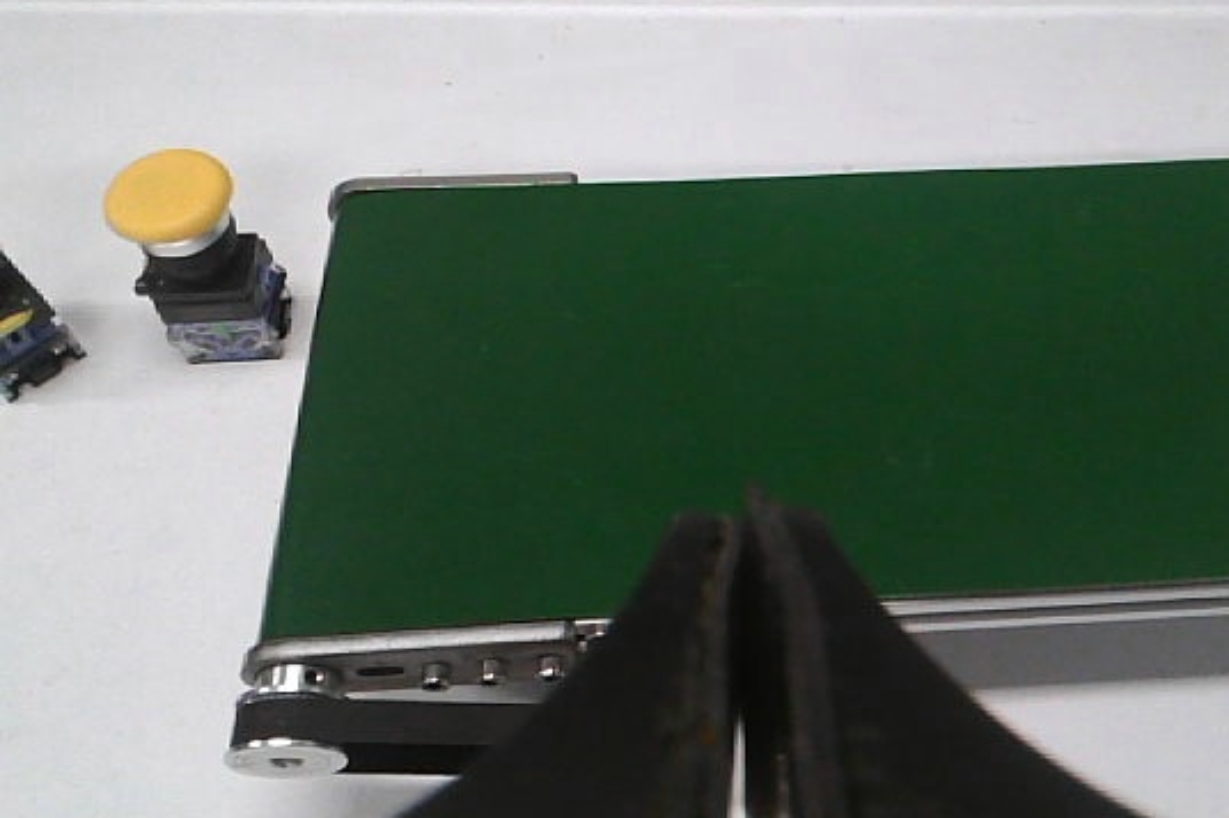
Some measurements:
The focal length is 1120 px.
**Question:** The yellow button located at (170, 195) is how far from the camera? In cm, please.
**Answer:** 35.7 centimetres.

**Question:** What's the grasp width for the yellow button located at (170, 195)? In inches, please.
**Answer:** 1.5 inches.

